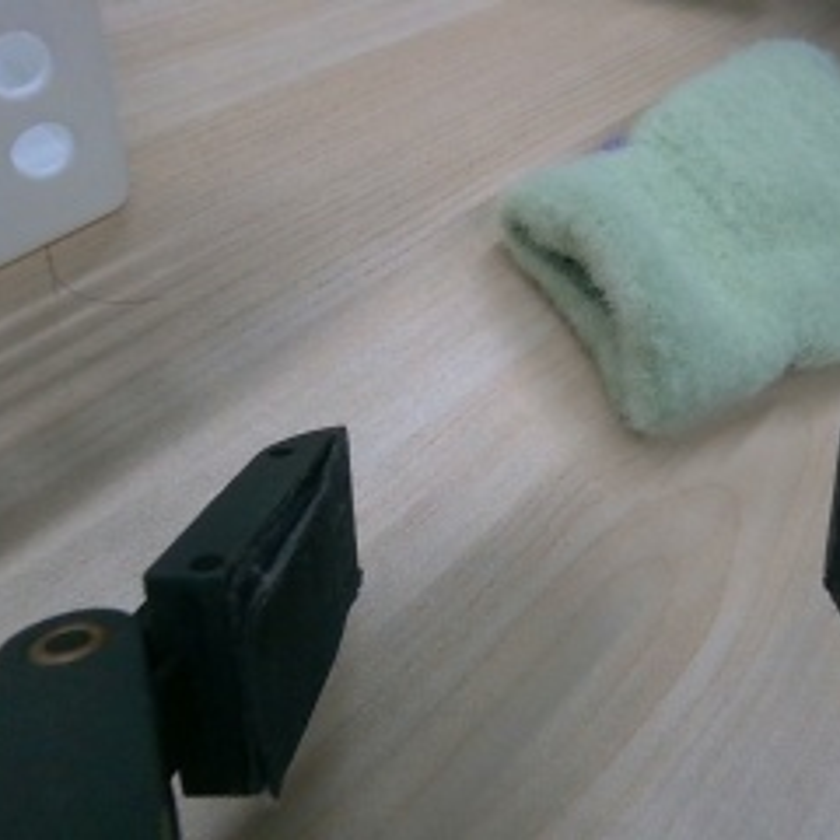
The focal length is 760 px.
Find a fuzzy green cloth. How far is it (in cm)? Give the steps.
Location: (729, 246)
Endpoints: (666, 99), (822, 361)
Size in the image = √((822 − 666)² + (361 − 99)²) = 305 px
Physical size ≈ 6.6 cm
Depth = focal length × physical size / size in the image = 760 × 6.6 / 305 = 16.4 cm
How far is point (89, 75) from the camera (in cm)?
10.9
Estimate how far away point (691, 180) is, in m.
0.156
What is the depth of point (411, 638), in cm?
11.8
